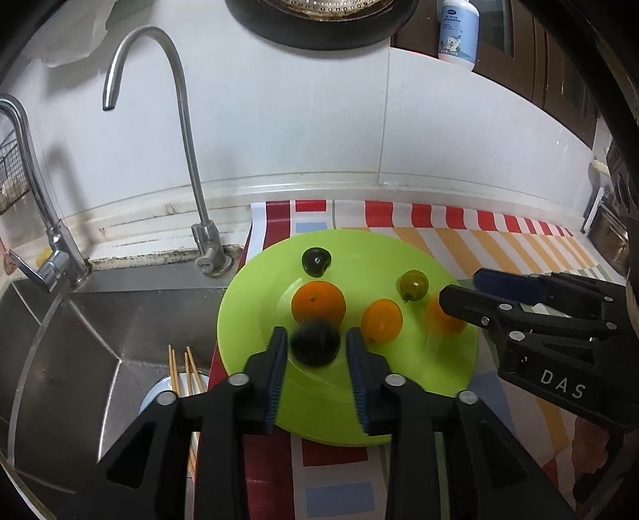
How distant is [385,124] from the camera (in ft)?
0.89

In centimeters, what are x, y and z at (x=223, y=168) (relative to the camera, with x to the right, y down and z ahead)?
(-12.6, -13.9, 29.3)

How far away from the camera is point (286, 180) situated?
314 mm

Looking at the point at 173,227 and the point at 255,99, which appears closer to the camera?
the point at 255,99

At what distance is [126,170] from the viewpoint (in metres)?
0.26

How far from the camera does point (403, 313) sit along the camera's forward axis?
0.21m

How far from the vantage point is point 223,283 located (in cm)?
26.5

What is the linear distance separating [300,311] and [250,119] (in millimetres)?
241

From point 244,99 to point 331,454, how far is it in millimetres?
357

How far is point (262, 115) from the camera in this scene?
0.827 ft

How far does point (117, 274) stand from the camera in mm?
270

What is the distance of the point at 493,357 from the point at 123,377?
0.57 m

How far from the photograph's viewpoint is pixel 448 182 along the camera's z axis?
33.0 cm

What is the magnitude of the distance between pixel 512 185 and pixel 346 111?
1.138 ft

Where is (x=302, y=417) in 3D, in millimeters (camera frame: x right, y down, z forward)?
(-9, 88, 131)

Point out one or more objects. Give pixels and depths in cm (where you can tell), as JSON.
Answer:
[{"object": "blurred dark fruit", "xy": [316, 344], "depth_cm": 11.7}, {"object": "green plum", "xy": [412, 284], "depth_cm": 20.5}, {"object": "steel sink", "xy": [100, 332]}, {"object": "lime-green plate", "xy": [248, 288], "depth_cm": 21.1}, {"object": "dark plum", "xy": [316, 261], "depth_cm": 22.9}]

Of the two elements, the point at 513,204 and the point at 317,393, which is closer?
the point at 317,393

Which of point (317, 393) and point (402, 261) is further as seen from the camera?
point (402, 261)
